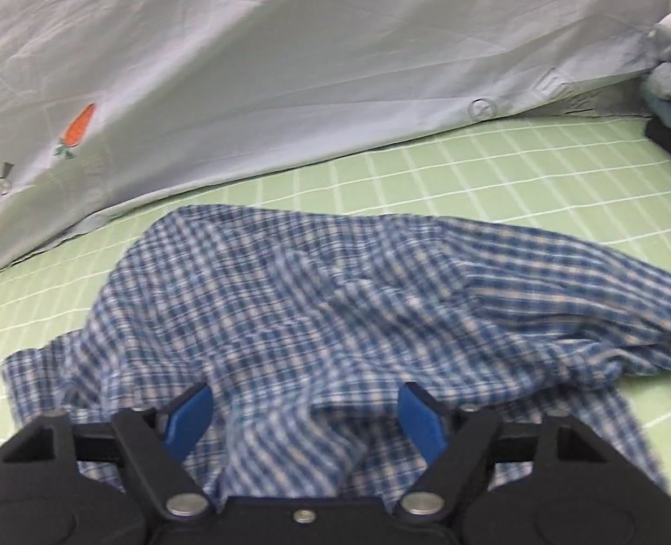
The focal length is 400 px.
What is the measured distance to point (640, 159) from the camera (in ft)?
1.05

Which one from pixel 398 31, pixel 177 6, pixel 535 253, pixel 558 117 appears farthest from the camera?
pixel 558 117

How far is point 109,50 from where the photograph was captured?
316mm

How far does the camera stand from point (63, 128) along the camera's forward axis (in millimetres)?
355

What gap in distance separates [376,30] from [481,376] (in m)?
0.34

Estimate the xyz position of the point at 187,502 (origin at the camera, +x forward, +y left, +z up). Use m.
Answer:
(0.053, 0.023, -0.036)

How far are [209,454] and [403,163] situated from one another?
307mm

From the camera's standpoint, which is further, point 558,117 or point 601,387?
point 558,117

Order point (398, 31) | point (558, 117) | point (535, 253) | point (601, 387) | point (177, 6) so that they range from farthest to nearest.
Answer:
point (558, 117) > point (398, 31) > point (177, 6) > point (535, 253) > point (601, 387)

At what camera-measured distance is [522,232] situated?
24.3 cm

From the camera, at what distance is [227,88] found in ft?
1.23

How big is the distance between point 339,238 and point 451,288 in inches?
3.55

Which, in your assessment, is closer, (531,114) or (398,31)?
(398,31)

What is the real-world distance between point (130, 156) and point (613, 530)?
0.48 metres

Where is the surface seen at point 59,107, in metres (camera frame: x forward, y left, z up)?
(0.338, 0.298, 0.186)

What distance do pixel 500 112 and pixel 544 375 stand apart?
320 mm

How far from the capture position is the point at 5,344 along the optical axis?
12.72 inches

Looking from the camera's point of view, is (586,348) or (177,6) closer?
(586,348)

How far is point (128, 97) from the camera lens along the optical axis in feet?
1.15

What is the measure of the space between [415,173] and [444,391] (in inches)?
9.53

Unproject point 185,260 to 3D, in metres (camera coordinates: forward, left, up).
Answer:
(0.262, 0.102, 0.009)

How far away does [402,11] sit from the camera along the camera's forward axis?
0.34 meters

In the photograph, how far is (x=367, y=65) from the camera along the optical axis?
1.237 ft
